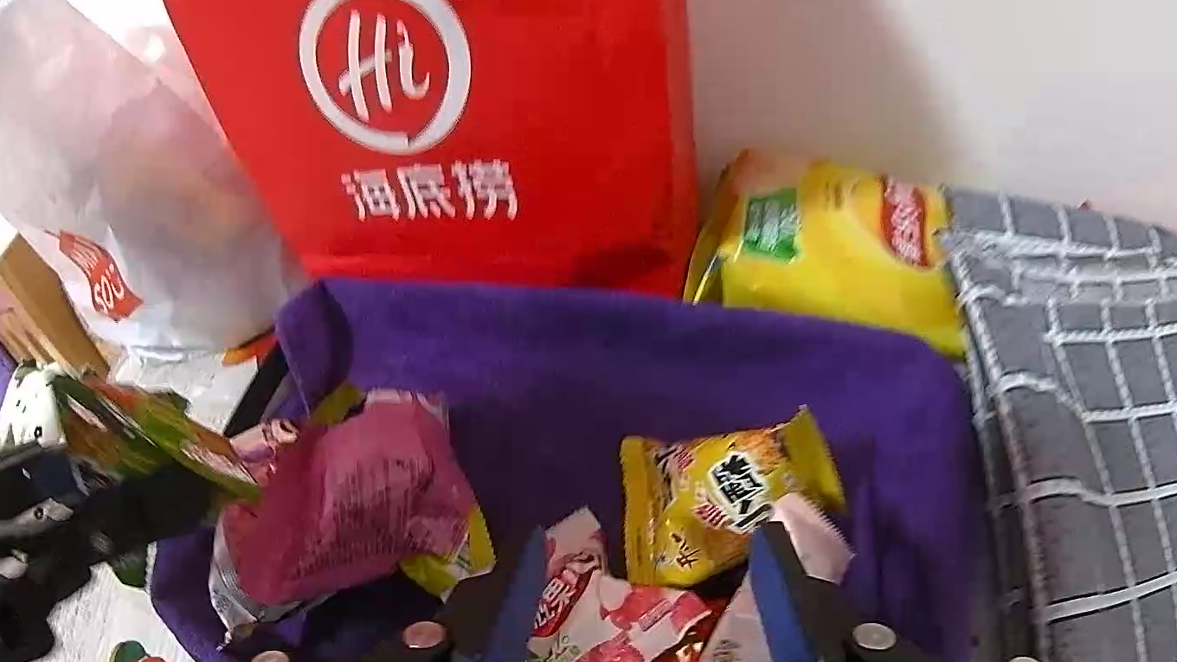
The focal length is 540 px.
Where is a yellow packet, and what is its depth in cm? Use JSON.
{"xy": [697, 498], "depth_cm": 17.1}
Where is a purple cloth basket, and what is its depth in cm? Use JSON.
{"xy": [543, 376], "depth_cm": 24.8}
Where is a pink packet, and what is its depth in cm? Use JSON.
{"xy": [601, 626], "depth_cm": 15.4}
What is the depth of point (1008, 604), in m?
0.166
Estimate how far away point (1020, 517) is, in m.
0.149
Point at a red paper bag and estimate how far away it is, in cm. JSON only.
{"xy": [428, 17], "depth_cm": 13.9}
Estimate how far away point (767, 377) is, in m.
0.230
